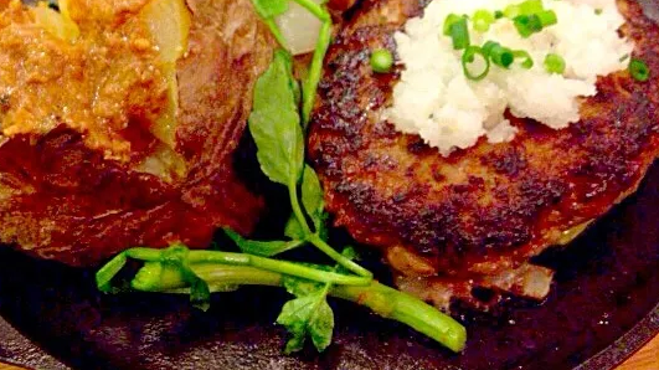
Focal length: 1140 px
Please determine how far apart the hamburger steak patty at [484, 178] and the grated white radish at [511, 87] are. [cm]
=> 3.0cm.
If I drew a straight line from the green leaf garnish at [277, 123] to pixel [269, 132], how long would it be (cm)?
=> 0.3cm.
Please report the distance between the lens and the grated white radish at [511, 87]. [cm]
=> 34.8cm.
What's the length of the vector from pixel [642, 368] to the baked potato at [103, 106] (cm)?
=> 18.4cm.
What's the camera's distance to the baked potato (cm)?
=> 31.1cm.
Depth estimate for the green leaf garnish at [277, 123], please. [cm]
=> 33.8cm.
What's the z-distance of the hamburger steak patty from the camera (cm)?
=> 34.1cm.
